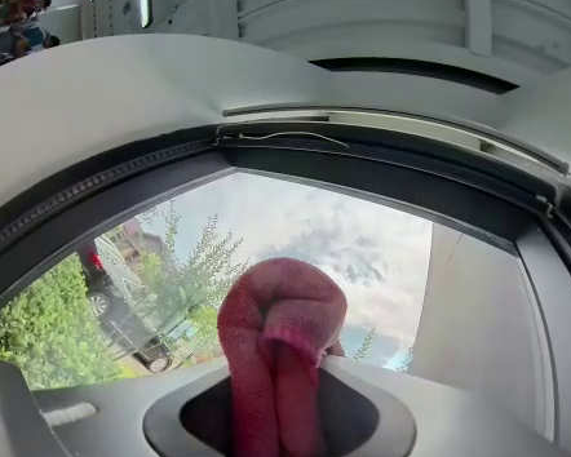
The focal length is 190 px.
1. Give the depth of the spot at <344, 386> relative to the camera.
about 0.054 metres
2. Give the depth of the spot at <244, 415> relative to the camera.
about 0.054 metres
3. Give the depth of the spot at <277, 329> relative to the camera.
about 0.067 metres
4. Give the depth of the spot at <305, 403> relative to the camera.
about 0.057 metres
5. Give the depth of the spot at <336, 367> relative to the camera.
about 0.065 metres
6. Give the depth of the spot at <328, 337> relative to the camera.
about 0.069 metres
